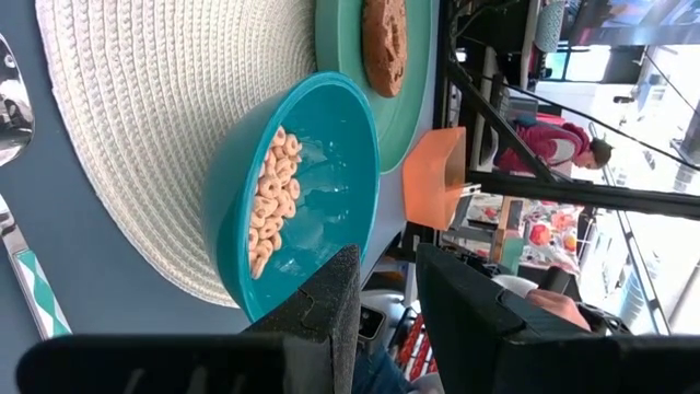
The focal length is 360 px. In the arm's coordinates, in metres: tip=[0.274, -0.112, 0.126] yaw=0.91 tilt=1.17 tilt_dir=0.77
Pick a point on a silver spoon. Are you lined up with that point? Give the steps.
Silver spoon: at (13, 114)
Going straight down, the gripper lands at: (108, 191)
Gap right in the image ~ -0.023 m
Gap up in the image ~ 0.040 m
Image right, in the arm's axes = (cos(yaw), sin(yaw)) = (cos(0.91), sin(0.91)) = (0.614, 0.790)
Image up, in the arm's axes = (-sin(yaw), cos(yaw)) = (-0.790, 0.614)
Move = gap right * image right + gap up * image up = -0.023 * (0.614, 0.790) + 0.040 * (-0.790, 0.614) = (-0.046, 0.006) m
New position = tip + move = (0.274, -0.112) + (-0.046, 0.006) = (0.228, -0.106) m
Length of the move = sqrt((-0.046)**2 + 0.006**2) = 0.046 m
Lined up (within 0.02 m)? 0.046 >= 0.02, so no
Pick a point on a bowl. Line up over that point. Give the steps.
Bowl: at (322, 111)
Going straight down, the gripper lands at: (108, 191)
Gap right in the image ~ 0.117 m
Gap up in the image ~ 0.015 m
Image right, in the arm's axes = (cos(yaw), sin(yaw)) = (cos(0.91), sin(0.91)) = (0.614, 0.790)
Image up, in the arm's axes = (-sin(yaw), cos(yaw)) = (-0.790, 0.614)
Move = gap right * image right + gap up * image up = 0.117 * (0.614, 0.790) + 0.015 * (-0.790, 0.614) = (0.060, 0.102) m
New position = tip + move = (0.274, -0.112) + (0.060, 0.102) = (0.334, -0.010) m
Length of the move = sqrt(0.060**2 + 0.102**2) = 0.118 m
Lined up to begin with (within 0.02 m)? 0.118 >= 0.02, so no
